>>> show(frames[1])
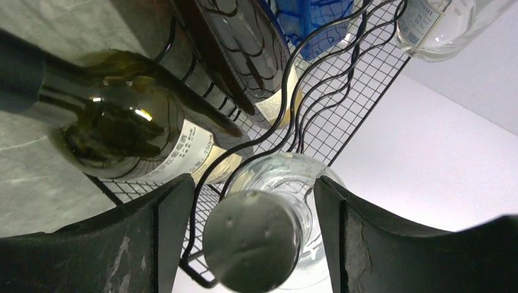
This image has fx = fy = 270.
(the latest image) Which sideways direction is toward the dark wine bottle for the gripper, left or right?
Left
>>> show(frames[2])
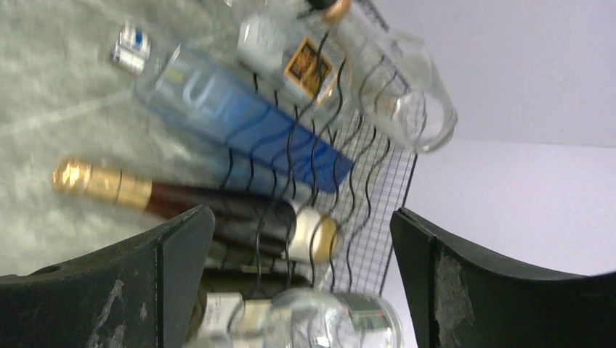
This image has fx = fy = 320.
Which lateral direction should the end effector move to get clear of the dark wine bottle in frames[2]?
Right
